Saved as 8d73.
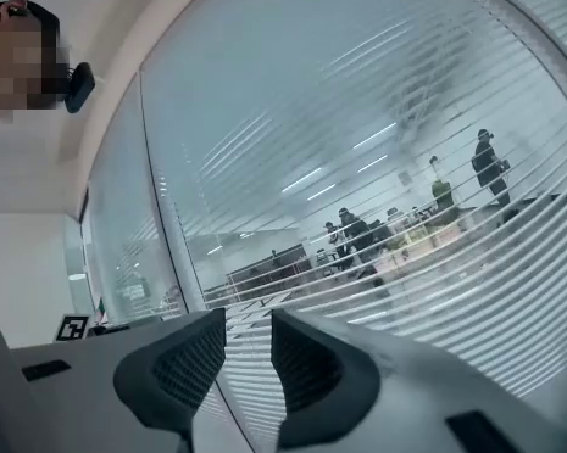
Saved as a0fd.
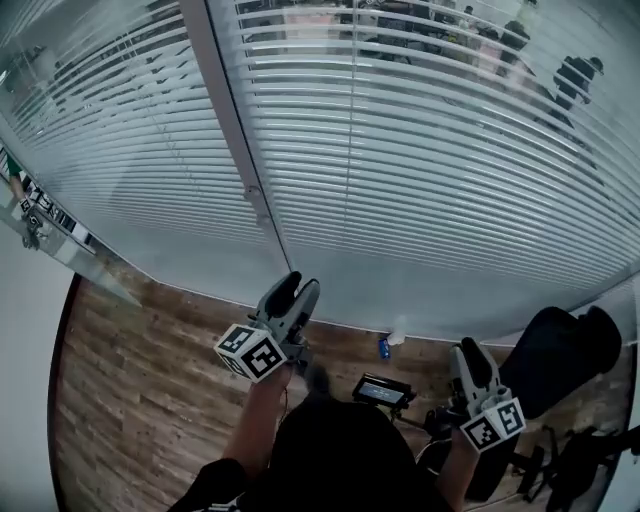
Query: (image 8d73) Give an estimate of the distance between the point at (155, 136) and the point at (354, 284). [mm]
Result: 671 millimeters.
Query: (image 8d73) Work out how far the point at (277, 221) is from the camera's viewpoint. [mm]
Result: 330 millimeters.
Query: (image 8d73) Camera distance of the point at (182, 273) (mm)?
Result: 418 millimeters.
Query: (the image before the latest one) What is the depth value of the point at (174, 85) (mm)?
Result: 431 millimeters.
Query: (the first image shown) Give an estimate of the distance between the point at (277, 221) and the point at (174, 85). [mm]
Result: 562 millimeters.
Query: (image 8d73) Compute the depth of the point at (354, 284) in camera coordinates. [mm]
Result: 281 millimeters.
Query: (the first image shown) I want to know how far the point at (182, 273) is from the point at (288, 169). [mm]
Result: 361 millimeters.
